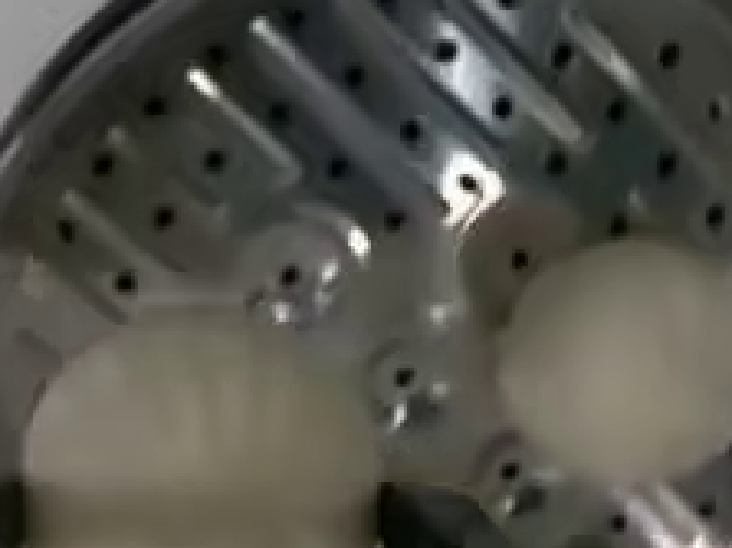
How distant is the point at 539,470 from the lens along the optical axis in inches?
14.71

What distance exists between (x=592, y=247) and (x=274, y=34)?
0.388ft

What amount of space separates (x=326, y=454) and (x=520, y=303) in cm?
13.8

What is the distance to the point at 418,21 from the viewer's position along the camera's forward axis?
0.322 metres

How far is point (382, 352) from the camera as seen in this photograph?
1.144 feet

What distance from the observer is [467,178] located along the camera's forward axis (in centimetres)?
34.0

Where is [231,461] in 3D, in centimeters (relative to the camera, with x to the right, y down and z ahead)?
(-2.8, 3.8, 21.7)

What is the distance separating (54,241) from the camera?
0.312 m

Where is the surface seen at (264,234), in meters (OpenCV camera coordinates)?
(-0.032, -0.012, 0.329)

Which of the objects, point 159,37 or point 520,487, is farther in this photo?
point 520,487

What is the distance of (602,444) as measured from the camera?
0.330 m

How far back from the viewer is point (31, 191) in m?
0.306

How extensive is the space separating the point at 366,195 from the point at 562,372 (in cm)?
7.7

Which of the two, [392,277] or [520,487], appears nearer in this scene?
[392,277]

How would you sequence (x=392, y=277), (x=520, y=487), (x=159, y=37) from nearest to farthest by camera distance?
(x=159, y=37) < (x=392, y=277) < (x=520, y=487)

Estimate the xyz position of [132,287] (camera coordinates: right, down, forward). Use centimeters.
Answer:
(-7.2, 0.4, 32.3)

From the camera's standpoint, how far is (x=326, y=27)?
1.032 ft

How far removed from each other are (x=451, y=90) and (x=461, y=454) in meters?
0.119

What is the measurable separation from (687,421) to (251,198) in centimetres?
13.8

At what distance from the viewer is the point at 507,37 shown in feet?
1.085

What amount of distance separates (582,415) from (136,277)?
136mm

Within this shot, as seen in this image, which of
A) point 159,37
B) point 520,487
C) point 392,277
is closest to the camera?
point 159,37
